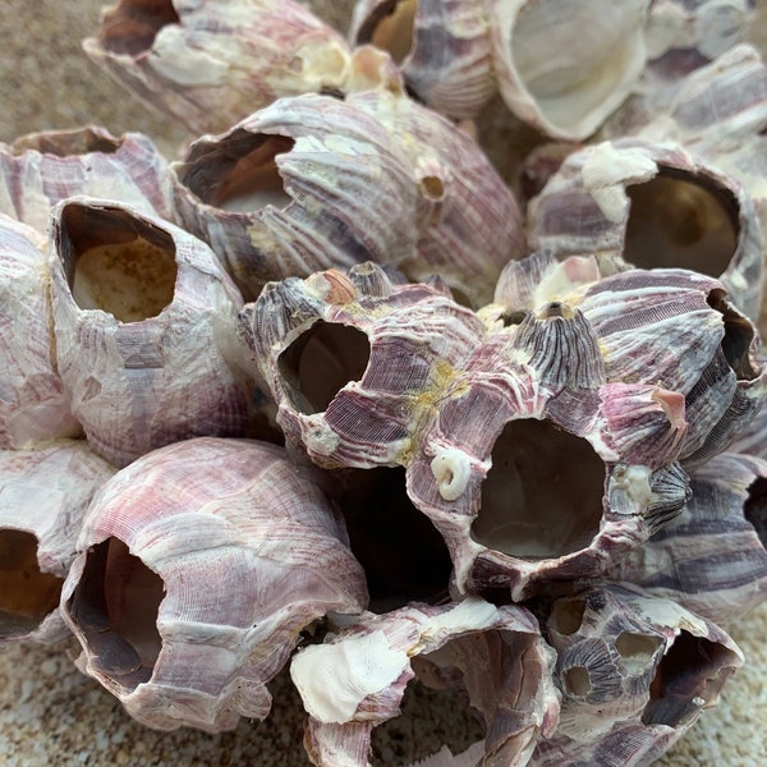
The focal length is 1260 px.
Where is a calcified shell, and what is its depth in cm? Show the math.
Location: (205, 578)
Endpoints: (113, 690), (297, 465)
Size in pixels = √((297 - 113)² + (690 - 465)²) = 291 px
Actual size ≈ 3.6 cm
Depth = focal length · actual size / size in pixels = 1260 · 3.6 / 291 = 15.6 cm
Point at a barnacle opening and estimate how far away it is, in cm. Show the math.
Location: (118, 612)
Endpoints: (108, 538), (129, 689)
Size in pixels = √((129 - 108)² + (689 - 538)²) = 152 px
Actual size ≈ 2.0 cm
Depth = focal length · actual size / size in pixels = 1260 · 2.0 / 152 = 16.6 cm
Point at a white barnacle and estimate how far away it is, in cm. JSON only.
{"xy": [451, 472], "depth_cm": 15.0}
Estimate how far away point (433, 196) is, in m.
0.189
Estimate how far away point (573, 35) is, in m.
0.211
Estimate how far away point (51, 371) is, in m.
0.172
